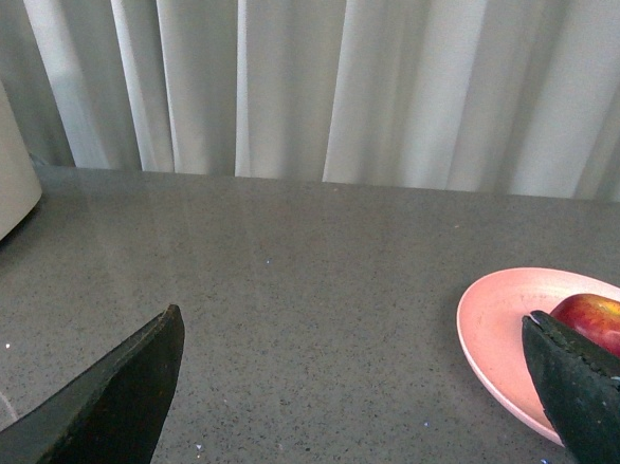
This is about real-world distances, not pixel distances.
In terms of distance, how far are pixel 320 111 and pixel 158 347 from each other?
0.637 meters

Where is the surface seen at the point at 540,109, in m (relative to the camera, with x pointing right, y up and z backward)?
(0.347, 0.185, -0.633)

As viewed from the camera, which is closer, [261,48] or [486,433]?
[486,433]

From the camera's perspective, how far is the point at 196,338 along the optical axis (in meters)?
0.422

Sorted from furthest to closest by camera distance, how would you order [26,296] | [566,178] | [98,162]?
1. [98,162]
2. [566,178]
3. [26,296]

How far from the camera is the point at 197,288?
1.611 ft

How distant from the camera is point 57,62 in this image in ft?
2.173

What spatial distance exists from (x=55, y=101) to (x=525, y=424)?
0.832 metres

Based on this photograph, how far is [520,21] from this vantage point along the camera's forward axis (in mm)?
569

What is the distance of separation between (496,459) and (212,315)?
0.293 meters

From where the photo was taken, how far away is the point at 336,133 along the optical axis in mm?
672

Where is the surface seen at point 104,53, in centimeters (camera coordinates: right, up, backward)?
(-33.0, 28.6, -67.2)

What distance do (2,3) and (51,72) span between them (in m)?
0.115

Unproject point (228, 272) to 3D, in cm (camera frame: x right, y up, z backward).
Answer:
(-10.0, -4.9, -51.7)

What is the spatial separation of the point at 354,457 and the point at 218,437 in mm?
108

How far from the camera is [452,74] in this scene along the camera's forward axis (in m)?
0.603

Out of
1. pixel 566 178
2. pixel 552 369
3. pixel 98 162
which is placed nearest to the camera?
pixel 552 369

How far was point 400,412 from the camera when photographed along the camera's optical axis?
1.156 ft

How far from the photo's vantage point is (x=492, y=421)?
1.134ft

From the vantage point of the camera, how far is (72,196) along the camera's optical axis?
2.273 ft

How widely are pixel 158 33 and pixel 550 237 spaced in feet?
2.116

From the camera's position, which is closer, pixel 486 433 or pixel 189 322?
pixel 486 433

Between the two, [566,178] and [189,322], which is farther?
[566,178]
